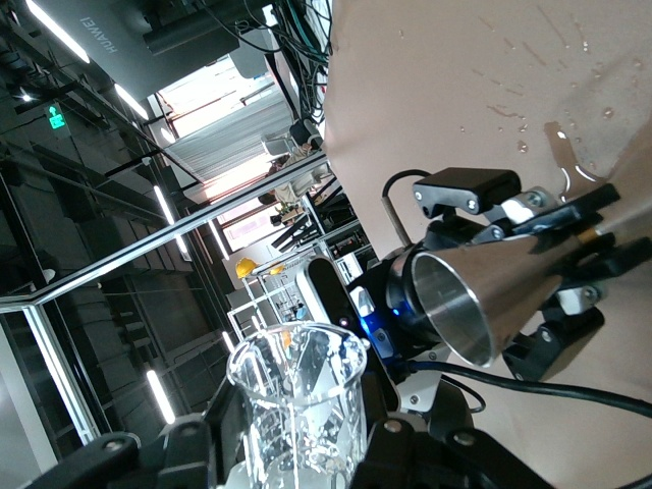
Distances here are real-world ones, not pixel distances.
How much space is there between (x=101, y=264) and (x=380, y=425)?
4.823 ft

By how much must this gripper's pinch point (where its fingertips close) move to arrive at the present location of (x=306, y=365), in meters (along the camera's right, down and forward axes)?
(0.001, -0.009, 0.004)

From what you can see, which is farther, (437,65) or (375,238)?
(375,238)

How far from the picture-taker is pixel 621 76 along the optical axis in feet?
0.780

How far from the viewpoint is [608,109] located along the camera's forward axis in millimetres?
256

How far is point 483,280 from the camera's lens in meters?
0.136

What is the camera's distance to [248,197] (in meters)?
1.378

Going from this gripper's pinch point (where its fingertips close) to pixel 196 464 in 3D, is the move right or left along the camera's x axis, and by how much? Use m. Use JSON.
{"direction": "left", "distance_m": 0.021}

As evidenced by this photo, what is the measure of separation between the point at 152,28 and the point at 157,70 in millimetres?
163

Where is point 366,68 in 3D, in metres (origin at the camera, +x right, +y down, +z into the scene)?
(0.061, -0.287, 0.636)

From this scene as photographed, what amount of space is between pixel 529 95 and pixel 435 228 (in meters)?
0.163

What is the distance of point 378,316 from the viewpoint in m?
0.289

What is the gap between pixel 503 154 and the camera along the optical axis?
0.390m

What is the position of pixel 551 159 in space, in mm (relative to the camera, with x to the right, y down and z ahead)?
(187, -73, 328)

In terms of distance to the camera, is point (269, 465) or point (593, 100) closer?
point (269, 465)

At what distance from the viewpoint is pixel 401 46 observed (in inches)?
19.04

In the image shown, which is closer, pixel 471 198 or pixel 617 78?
pixel 471 198

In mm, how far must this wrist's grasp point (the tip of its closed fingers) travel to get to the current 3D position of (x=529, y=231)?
117

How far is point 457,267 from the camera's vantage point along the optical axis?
0.140 meters

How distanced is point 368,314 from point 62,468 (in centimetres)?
21.4

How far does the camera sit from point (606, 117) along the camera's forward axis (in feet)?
0.855

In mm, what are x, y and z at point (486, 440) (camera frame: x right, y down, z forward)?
(43, 53, 106)

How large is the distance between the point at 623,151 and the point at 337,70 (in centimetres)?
63.9

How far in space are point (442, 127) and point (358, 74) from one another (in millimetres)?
269

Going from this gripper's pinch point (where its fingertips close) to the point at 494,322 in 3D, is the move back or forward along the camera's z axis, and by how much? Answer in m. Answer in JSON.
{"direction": "back", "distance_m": 0.032}

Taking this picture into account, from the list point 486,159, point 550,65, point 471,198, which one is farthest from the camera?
point 486,159

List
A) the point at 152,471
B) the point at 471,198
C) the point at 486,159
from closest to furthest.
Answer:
1. the point at 152,471
2. the point at 471,198
3. the point at 486,159
